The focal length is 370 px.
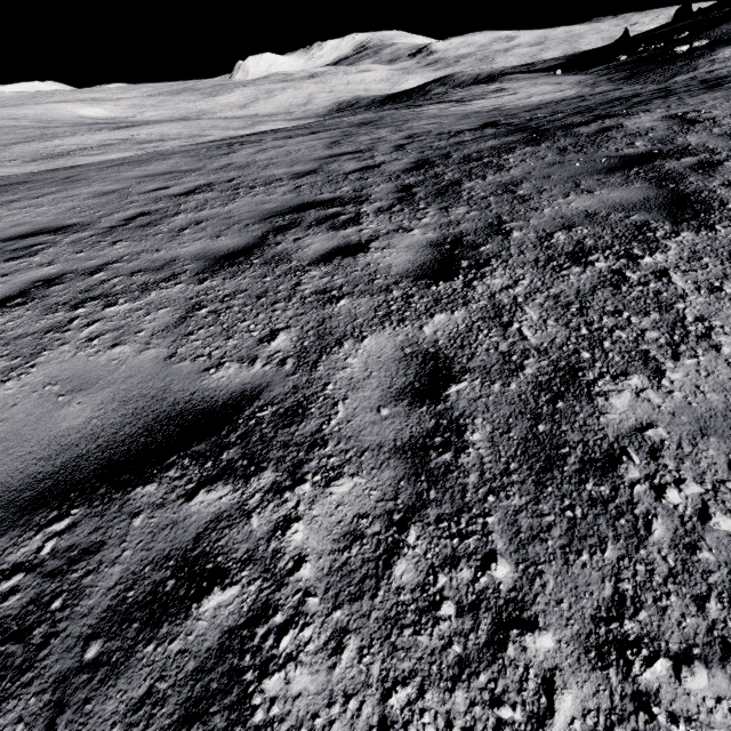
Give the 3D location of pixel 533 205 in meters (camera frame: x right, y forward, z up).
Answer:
(1.74, 3.78, 1.66)

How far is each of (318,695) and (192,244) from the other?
14.3ft

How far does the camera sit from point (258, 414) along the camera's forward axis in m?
1.87

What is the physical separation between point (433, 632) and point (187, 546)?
0.92 metres

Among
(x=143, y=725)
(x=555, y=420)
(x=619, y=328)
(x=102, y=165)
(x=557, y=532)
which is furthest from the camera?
(x=102, y=165)

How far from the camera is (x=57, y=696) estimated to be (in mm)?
1059

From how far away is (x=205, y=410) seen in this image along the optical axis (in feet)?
6.34

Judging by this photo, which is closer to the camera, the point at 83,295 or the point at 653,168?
the point at 83,295

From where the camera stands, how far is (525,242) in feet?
10.1

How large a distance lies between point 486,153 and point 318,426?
6.34 meters

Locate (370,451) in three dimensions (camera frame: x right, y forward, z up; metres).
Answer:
(0.02, 1.61, -0.38)

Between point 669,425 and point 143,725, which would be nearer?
point 143,725

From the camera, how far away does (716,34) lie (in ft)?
81.9

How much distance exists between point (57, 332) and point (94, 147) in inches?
2457

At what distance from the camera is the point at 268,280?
315 cm

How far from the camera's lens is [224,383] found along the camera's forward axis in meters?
2.10

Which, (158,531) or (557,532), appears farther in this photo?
(158,531)

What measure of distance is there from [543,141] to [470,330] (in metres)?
5.89

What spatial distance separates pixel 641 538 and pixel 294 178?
7063 mm

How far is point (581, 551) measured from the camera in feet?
3.93

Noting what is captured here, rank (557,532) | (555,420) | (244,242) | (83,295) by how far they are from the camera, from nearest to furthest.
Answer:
(557,532), (555,420), (83,295), (244,242)

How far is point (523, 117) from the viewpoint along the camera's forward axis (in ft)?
33.7

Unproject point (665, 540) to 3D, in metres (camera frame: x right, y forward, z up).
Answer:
(0.97, 1.19, -0.57)
